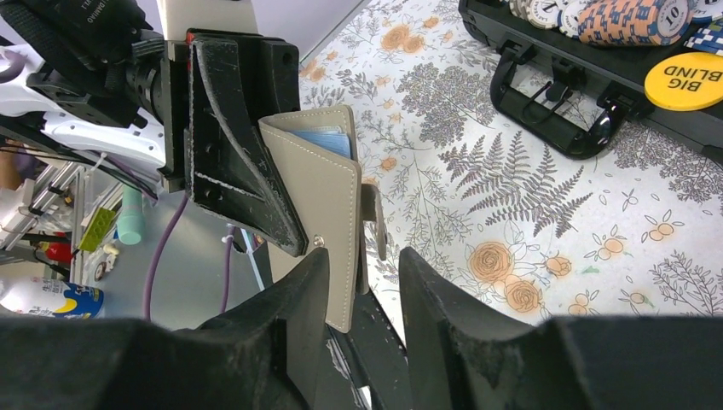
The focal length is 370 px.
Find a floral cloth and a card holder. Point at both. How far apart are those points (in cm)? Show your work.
Floral cloth: at (561, 235), depth ≈ 31.8 cm
Card holder: at (320, 174), depth ≈ 18.1 cm
Difference in the image plane ≈ 19.7 cm
Depth difference = 31.8 - 18.1 = 13.7 cm
Total distance = √(difference in the image plane² + depth difference²) = √(19.7² + 13.7²) = 24.0 cm
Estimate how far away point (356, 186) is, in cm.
16.5
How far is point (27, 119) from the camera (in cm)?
42.4
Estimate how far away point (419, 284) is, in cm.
10.0
